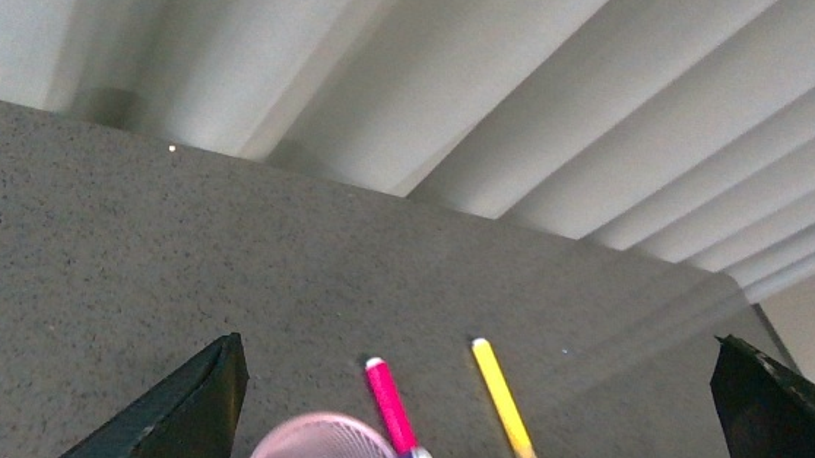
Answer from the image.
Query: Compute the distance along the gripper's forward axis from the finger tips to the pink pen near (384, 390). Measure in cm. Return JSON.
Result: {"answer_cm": 23.3}
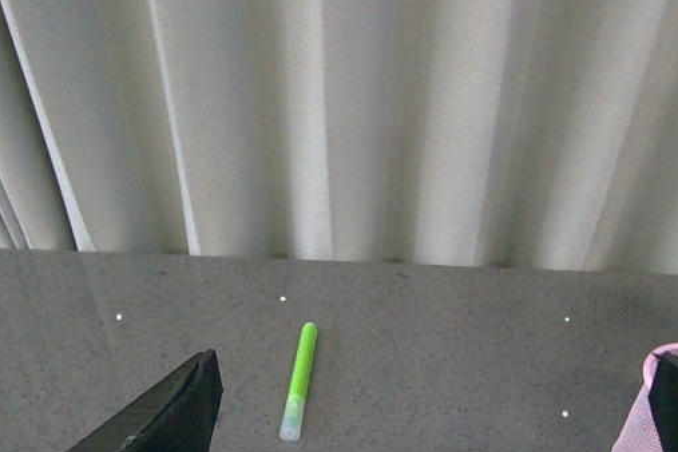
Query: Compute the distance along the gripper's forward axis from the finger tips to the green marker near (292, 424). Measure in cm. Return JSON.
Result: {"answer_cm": 23.2}
